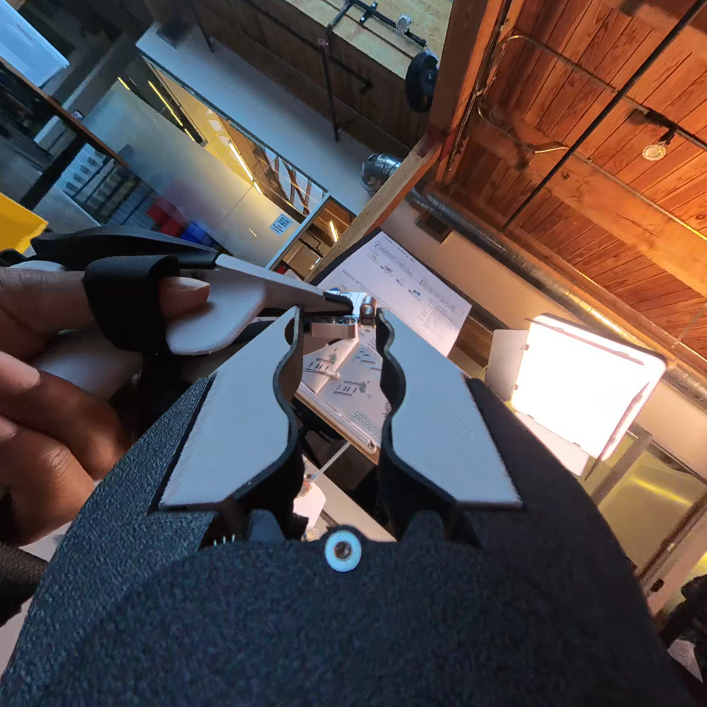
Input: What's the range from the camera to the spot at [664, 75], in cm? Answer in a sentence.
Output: From the lens, the spot at [664, 75] is about 200 cm away.
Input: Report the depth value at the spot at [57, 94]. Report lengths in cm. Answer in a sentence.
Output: As far as I can tell, the spot at [57, 94] is 433 cm from the camera.
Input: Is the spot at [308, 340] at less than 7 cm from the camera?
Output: no
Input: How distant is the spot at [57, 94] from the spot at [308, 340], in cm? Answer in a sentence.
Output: The direct distance between the spot at [308, 340] and the spot at [57, 94] works out to 697 cm.
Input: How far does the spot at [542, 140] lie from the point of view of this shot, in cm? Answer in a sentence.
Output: The z-distance from the camera to the spot at [542, 140] is 280 cm.
